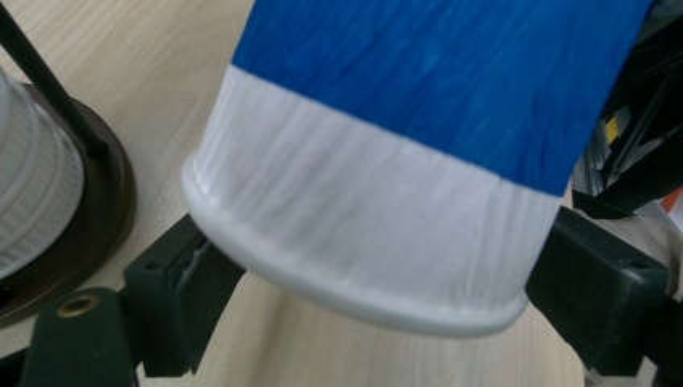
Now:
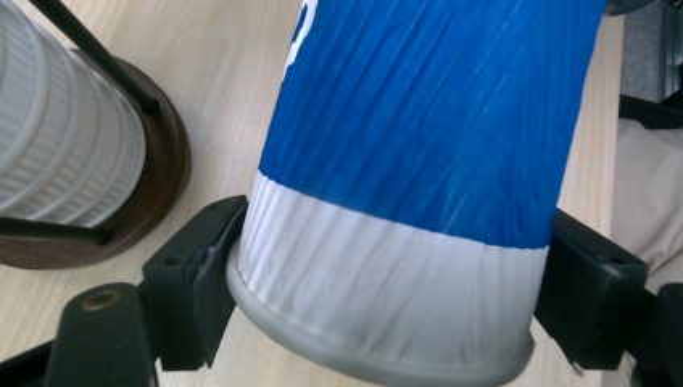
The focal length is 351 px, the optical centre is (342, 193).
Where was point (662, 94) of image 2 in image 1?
[591, 192]
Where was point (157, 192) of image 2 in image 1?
[85, 246]
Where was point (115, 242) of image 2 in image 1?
[15, 305]
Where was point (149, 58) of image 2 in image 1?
[106, 103]
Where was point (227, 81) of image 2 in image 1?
[191, 134]
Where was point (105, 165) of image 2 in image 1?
[23, 206]
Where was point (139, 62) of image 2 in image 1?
[95, 105]
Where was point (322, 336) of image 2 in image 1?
moved
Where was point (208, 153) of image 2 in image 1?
[157, 207]
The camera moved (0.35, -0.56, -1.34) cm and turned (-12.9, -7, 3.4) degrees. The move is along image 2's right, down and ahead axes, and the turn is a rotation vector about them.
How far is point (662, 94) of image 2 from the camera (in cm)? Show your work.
In image 1: (591, 192)
Lens distortion: small
With the camera's turn undone = (591, 192) rotated by (12.9, 7, -3.4) degrees = (669, 89)
Disparity in x = 669 − 662 = 7 px, too small to triangulate
Depth ≈ 94.8 cm
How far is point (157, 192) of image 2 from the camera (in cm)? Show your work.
In image 1: (85, 246)
Lens distortion: small
With the camera's turn undone = (85, 246) rotated by (12.9, 7, -3.4) degrees = (149, 178)
Disparity in y = 178 − 192 = -14 px
Pixels from centre = 178 − 193 = -15 px
Depth = (focal length × move down − pixels from centre × move ahead) ÷ disparity = (351 × (-0.56) − (-15) × (-1.34)) ÷ (-14) = (-196.56 − 20.1) ÷ (-14) = -216.66 ÷ (-14) = 15.5 cm
